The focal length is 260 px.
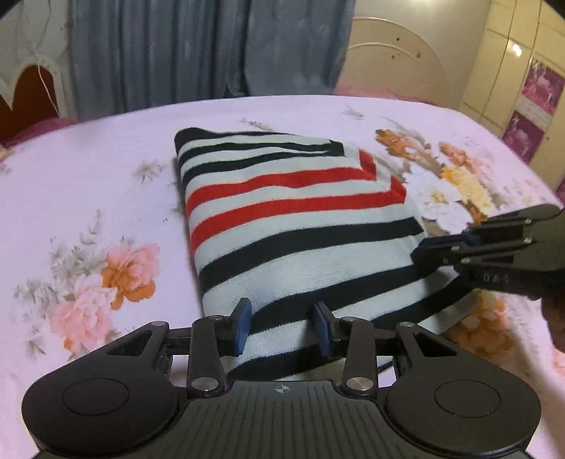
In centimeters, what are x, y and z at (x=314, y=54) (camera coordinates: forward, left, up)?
(125.2, -17.6, 110.3)

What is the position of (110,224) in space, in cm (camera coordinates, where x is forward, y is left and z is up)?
(20.5, 16.0, 1.7)

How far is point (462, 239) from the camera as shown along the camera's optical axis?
0.176 m

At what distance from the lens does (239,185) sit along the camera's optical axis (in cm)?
22.3

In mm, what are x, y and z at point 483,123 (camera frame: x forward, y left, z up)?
(1868, -1983, 1199)

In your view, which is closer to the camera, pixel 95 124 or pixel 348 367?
pixel 348 367

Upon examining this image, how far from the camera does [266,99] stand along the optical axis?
46.2cm

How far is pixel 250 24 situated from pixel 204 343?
1.499 meters

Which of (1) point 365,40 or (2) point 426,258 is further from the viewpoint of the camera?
(1) point 365,40

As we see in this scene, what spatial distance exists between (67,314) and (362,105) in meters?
0.620

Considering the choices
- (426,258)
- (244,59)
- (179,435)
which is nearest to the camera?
(179,435)

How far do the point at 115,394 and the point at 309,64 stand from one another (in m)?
1.660

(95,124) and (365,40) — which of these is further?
(365,40)

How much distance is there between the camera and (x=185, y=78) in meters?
1.143

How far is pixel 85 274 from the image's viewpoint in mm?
168

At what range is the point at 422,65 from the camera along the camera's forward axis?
1549 millimetres

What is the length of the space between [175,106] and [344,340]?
470 millimetres

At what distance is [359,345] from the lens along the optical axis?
0.081m

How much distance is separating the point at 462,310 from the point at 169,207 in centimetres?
27.6

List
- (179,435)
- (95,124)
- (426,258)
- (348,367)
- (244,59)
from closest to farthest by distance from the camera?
(179,435)
(348,367)
(426,258)
(95,124)
(244,59)

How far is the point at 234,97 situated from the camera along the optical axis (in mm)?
1312

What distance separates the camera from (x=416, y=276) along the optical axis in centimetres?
18.5

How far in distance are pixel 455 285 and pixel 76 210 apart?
1.201 feet
